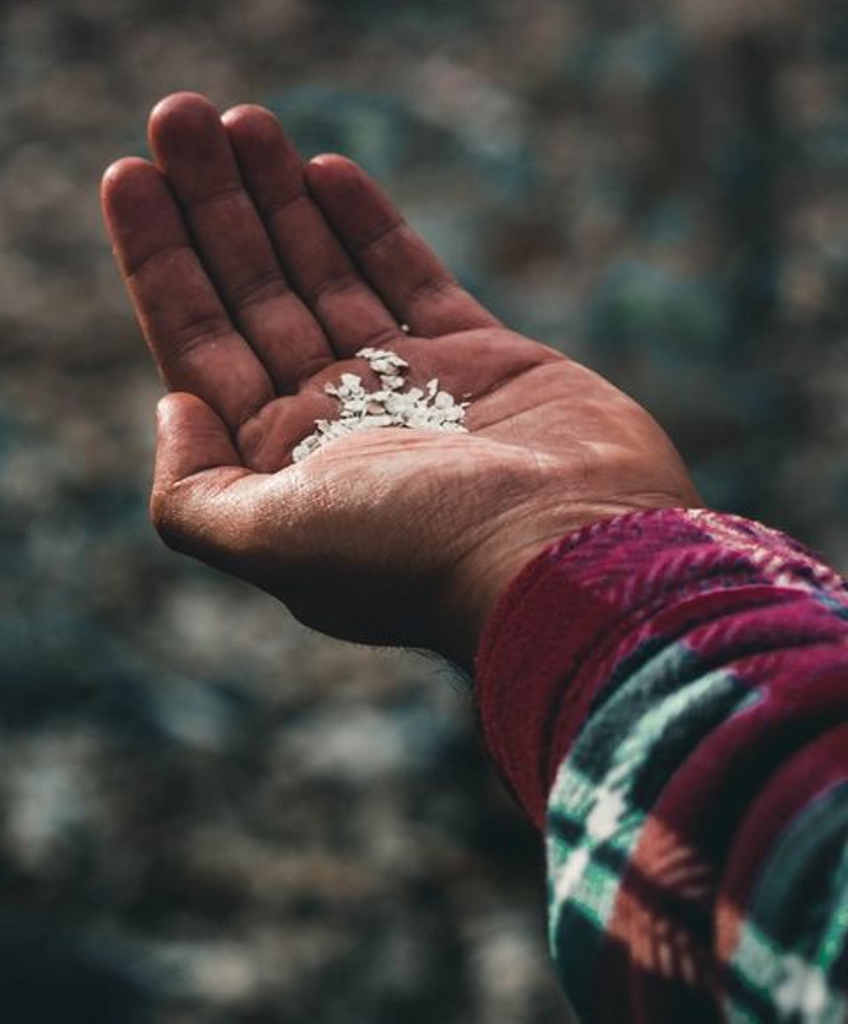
| shallower of the spot at (847, 452) and the spot at (456, 594) | spot at (456, 594) |
| depth to the pile of white grains (mm) | 476 |
| the spot at (30, 710) depth (mm) | 537 |
| Euclidean the spot at (30, 710)–the pile of white grains near (384, 405) (mm) | 153 |
| the spot at (288, 652) range from camera (mm) | 560 |
